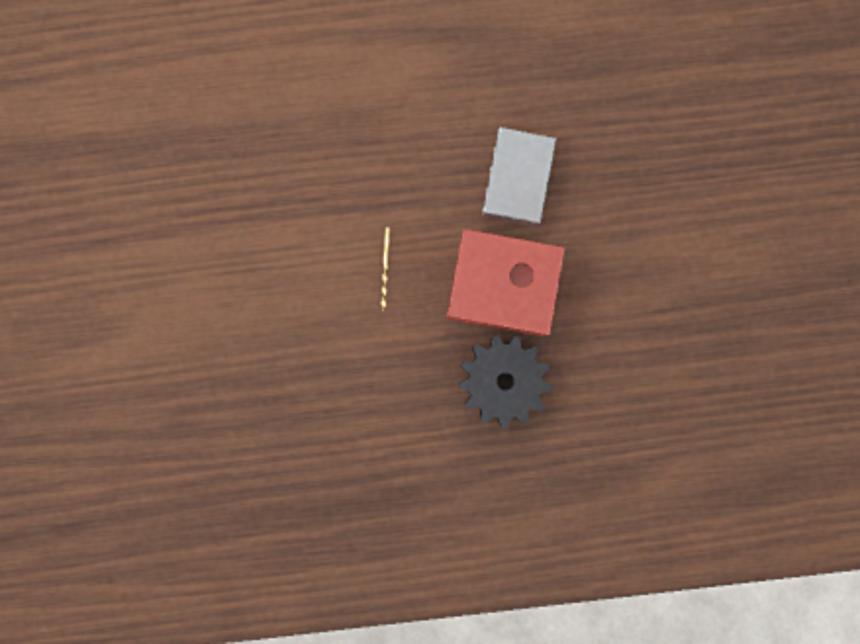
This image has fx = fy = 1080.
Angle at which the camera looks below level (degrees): 88°
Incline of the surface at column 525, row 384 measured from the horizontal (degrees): 1°
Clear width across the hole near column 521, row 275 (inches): 0.6 inches
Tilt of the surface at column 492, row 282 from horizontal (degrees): 0°
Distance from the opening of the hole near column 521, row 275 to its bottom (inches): 0.3 inches
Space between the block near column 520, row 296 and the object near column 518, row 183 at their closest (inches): 0.6 inches
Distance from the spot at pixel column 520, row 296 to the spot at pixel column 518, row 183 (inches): 3.0 inches
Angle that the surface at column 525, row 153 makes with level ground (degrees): 0°
